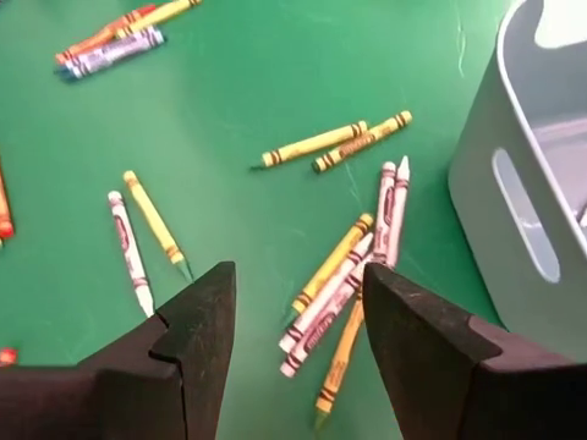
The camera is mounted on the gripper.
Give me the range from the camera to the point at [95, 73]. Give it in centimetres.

Roughly 31.5cm.

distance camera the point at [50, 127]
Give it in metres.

Roughly 0.299m.

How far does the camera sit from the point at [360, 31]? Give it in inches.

Roughly 12.6in.

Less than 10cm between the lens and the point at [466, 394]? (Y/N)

Y.

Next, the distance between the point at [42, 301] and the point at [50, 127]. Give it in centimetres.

Roughly 13.6cm.

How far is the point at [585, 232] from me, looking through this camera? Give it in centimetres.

Roughly 25.7cm.

